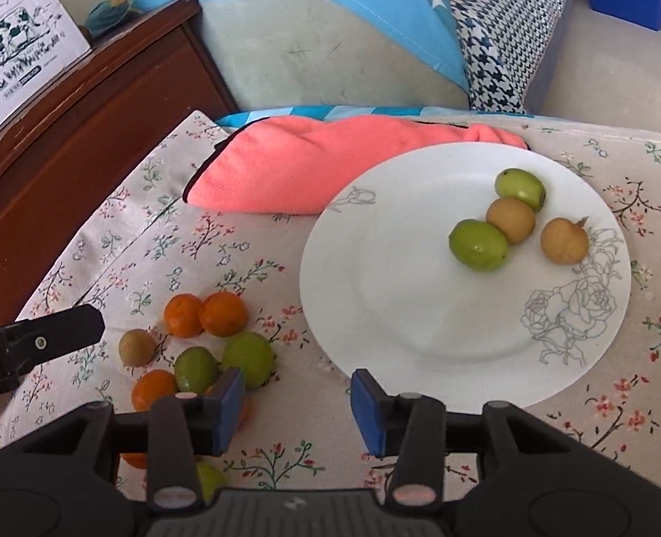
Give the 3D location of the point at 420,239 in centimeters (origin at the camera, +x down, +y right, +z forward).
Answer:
(-1.9, 5.9, 26.0)

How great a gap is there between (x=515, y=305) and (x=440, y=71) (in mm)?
254

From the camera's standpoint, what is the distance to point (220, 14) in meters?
0.417

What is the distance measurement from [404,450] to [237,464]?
0.540 ft

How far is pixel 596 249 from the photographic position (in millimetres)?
205

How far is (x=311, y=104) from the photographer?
18.59 inches

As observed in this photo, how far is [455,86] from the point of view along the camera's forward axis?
0.372 metres

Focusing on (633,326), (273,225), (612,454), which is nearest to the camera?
(612,454)

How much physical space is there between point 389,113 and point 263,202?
17.2cm

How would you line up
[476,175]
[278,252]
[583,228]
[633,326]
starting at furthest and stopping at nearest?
[278,252]
[476,175]
[583,228]
[633,326]

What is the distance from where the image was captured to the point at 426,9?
12.00 inches

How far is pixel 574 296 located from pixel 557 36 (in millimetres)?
995

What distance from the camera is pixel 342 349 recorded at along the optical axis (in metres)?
0.216

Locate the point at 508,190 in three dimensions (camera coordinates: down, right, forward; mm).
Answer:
(-50, 114, 239)

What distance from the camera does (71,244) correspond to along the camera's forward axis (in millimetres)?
367

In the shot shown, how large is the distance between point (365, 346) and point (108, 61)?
0.393m

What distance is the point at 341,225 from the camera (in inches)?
10.96

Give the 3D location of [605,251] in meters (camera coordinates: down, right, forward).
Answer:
(-0.012, 0.163, 0.201)

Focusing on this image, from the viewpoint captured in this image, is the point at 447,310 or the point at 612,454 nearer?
the point at 612,454

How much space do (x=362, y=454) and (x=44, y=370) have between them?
316mm

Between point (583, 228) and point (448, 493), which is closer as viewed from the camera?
point (448, 493)

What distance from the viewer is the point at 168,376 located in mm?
233

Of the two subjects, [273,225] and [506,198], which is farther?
[273,225]
